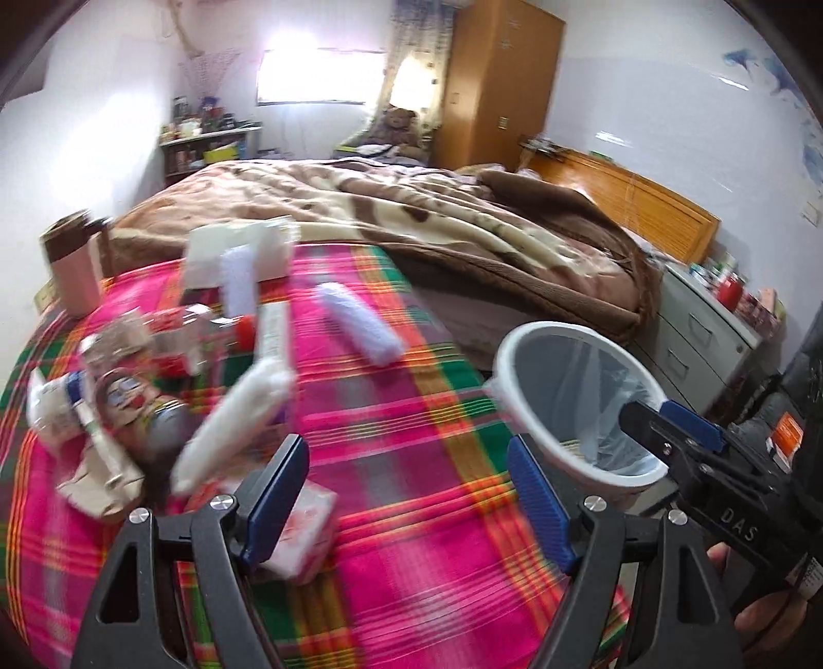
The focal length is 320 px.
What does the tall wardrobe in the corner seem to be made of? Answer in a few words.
Brown wood

Range to the white tissue pack located at (237,247)? Round it. Say it as you would aloud.
Thirty centimetres.

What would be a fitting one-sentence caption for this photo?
A gripper reaches over a cluttered table beside a bed in a sunlit bedroom.

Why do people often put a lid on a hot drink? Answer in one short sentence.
A lid helps keep the drink warm and prevents spills.

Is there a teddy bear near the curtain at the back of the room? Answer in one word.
Yes

